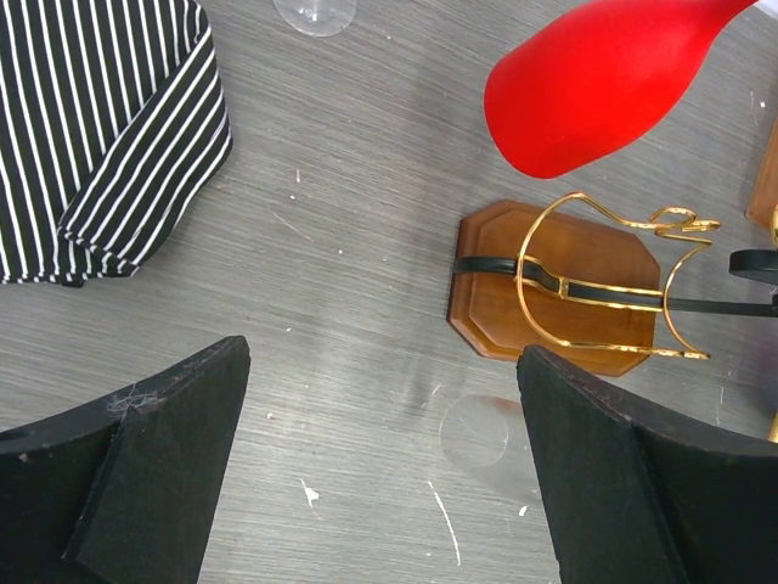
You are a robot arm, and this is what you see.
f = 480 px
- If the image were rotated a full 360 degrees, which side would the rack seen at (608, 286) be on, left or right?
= right
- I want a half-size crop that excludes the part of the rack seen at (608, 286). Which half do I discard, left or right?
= right
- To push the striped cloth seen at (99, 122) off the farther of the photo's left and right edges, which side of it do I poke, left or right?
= left
